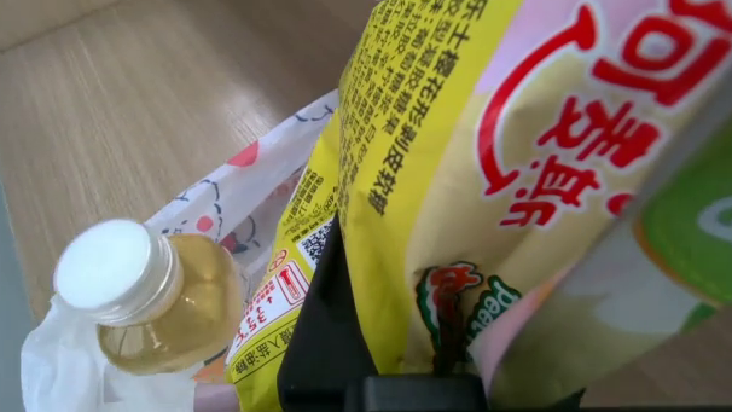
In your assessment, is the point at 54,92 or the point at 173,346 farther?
the point at 54,92

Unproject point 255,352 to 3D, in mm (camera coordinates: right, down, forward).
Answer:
(-26, 35, 94)

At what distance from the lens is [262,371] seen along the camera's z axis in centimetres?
9.2

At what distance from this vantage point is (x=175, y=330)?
0.170 meters

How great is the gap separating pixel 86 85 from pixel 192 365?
426 mm

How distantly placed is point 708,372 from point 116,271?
0.353 m

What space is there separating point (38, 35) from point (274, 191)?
48.3 cm

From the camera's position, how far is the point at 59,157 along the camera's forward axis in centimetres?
40.9

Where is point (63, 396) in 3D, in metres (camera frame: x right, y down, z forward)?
(-0.162, 0.103, 0.211)

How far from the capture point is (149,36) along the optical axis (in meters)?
0.509

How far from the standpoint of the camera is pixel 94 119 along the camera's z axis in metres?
0.435

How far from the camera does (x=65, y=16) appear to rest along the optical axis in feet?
1.763

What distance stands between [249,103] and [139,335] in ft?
1.044

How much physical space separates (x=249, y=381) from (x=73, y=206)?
379 mm

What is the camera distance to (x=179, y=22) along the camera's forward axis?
52.4 centimetres

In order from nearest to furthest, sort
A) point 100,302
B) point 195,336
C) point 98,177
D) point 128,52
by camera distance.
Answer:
point 100,302 → point 195,336 → point 98,177 → point 128,52

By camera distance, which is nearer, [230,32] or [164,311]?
[164,311]

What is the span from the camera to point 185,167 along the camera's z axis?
389 millimetres

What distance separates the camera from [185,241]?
187 millimetres

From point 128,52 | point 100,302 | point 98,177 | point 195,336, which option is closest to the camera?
point 100,302

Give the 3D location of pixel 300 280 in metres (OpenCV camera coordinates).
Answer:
(-0.017, 0.020, 0.103)

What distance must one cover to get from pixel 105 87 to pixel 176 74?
3.31 inches
